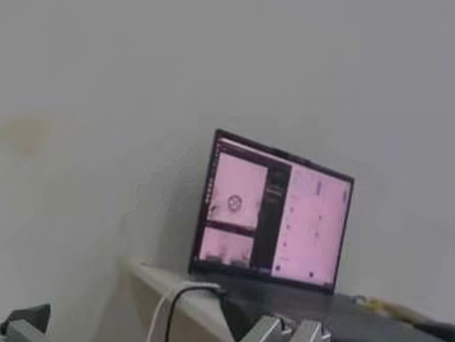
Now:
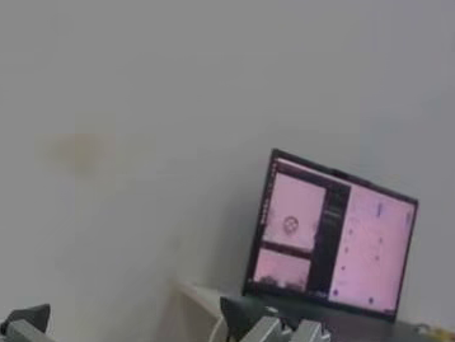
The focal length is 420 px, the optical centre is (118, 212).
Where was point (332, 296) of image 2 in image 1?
[274, 272]
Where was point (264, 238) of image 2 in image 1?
[209, 217]
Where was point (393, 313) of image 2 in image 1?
[331, 286]
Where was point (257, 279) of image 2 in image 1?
[202, 257]
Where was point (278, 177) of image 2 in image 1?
[222, 156]
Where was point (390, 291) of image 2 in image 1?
[329, 265]
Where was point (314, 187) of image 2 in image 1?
[256, 166]
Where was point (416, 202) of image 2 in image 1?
[352, 180]
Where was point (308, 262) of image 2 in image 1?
[251, 240]
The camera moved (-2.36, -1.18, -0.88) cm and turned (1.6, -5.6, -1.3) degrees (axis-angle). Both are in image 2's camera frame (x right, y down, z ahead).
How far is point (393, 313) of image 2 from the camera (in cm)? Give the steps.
In image 1: (331, 286)
Lens distortion: small
With the camera's turn undone = (331, 286) rotated by (-1.6, 5.6, 1.3) degrees = (385, 308)
Parallax in x = 385 - 393 = -8 px, too small to triangulate
Estimated depth ~ 79.8 cm
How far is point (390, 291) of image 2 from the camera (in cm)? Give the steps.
In image 1: (329, 265)
Lens distortion: small
With the camera's turn undone = (329, 265) rotated by (-1.6, 5.6, 1.3) degrees = (383, 286)
Parallax in x = 383 - 390 = -7 px, too small to triangulate
Estimated depth ~ 79.8 cm
